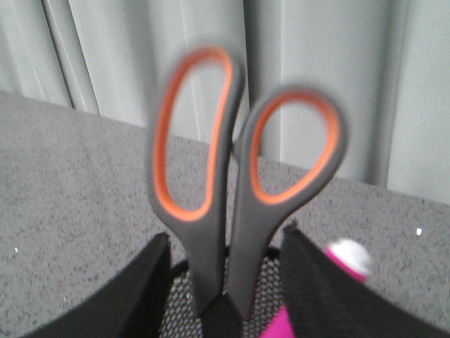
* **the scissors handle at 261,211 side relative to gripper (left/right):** Right
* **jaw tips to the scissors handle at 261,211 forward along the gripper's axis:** 2 centimeters
